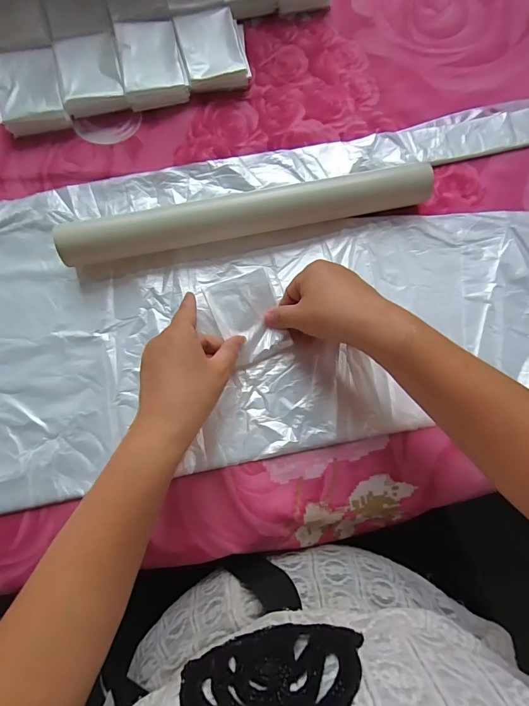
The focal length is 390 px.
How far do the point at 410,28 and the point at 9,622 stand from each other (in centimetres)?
66.8

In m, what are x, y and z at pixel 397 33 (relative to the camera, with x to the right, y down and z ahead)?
(0.154, -0.370, 0.451)

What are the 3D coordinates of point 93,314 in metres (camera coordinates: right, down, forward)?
(-0.164, -0.037, 0.373)

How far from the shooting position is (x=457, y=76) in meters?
0.44

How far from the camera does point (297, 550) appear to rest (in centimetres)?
36.5

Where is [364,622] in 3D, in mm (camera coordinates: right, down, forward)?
(66, 178, 256)

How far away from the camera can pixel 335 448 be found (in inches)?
13.90

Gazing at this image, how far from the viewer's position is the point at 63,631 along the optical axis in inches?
9.13

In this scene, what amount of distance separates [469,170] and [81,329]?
0.43m

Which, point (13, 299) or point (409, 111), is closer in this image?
point (13, 299)

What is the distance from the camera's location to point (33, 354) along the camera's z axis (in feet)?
1.20

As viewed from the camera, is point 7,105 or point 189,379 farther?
point 7,105

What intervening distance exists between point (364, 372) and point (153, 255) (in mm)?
233

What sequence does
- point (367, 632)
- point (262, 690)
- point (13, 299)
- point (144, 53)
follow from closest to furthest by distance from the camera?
point (262, 690) → point (367, 632) → point (13, 299) → point (144, 53)

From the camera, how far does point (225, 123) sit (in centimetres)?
42.0

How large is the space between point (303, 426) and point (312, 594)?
5.40 inches

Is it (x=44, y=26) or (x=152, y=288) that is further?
(x=44, y=26)

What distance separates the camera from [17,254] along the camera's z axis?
383 millimetres

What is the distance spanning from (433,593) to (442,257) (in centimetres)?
31.6

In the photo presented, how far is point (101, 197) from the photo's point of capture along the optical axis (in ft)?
1.30

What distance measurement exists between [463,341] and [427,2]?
0.41 meters

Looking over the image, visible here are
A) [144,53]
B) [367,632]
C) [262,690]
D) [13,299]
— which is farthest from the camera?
[144,53]

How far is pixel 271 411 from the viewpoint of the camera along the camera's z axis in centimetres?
35.6
